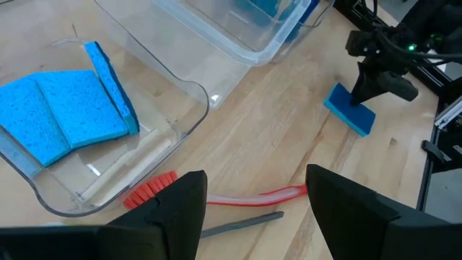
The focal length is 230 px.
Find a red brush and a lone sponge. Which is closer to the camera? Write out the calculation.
Red brush: at (231, 196), depth ≈ 30.9 cm
Lone sponge: at (349, 109), depth ≈ 45.7 cm
Compare the depths: 30.9 < 45.7
Answer: red brush
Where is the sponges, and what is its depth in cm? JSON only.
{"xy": [68, 112], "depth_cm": 26.1}
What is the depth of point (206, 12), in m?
0.45
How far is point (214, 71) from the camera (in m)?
0.40
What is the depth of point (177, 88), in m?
0.36
